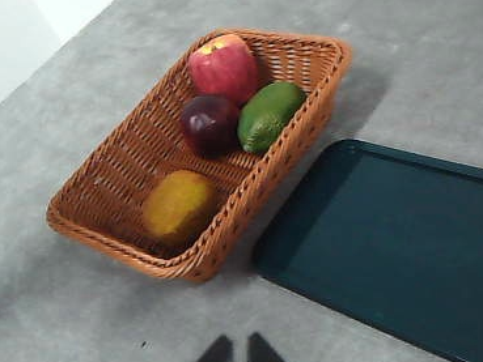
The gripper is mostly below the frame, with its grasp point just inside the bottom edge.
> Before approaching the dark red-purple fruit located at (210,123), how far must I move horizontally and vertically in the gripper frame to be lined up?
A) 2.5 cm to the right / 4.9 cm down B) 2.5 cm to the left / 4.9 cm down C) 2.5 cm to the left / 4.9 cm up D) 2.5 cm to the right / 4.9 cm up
B
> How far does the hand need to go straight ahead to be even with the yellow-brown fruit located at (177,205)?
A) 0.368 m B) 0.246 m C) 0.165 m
A
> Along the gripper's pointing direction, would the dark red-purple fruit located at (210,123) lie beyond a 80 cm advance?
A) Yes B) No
B
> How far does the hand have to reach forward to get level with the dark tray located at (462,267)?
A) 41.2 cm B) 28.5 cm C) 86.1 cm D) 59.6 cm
B
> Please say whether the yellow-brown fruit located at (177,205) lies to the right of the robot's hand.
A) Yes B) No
B
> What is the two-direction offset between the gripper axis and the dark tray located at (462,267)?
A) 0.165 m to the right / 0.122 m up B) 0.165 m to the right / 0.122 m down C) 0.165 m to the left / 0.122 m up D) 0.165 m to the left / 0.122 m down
B
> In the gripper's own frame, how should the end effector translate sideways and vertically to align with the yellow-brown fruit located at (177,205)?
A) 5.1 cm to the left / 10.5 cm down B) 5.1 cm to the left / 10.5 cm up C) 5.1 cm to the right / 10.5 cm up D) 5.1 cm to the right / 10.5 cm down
A
